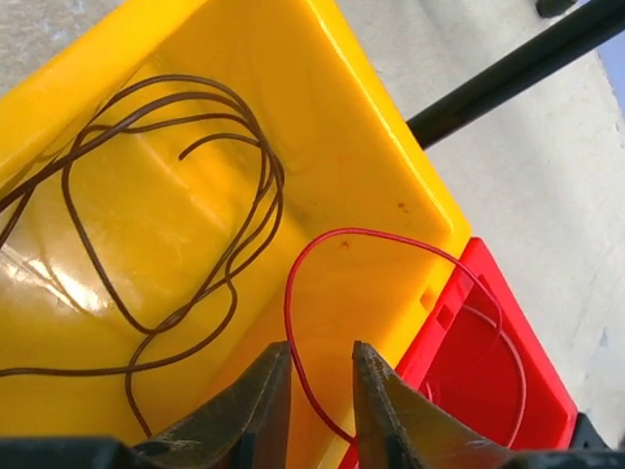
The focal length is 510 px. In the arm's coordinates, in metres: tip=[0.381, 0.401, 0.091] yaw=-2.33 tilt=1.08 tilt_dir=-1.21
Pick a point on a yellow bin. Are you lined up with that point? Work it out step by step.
Yellow bin: at (268, 34)
Spot straight below the gripper: (213, 343)
Gap right in the picture ≈ -0.018 m (as if seen from straight overhead; perspective puts the point's pixel right of the landing spot)
Gap up in the picture ≈ 0.090 m
Picture right, in the arm's axes = (cos(yaw), sin(yaw)) = (cos(-2.33), sin(-2.33)) = (-0.688, -0.725)
Picture up, in the arm's axes = (-sin(yaw), cos(yaw)) = (0.725, -0.688)
Move = gap right × picture right + gap up × picture up = -0.018 × (-0.688, -0.725) + 0.090 × (0.725, -0.688) = (0.078, -0.049) m
New position = tip + move = (0.381, 0.401) + (0.078, -0.049) = (0.459, 0.352) m
Distance to move = √(0.078² + (-0.049)²) = 0.092 m
Lined up (within 0.02 m)? 0.092 ≥ 0.02, so no
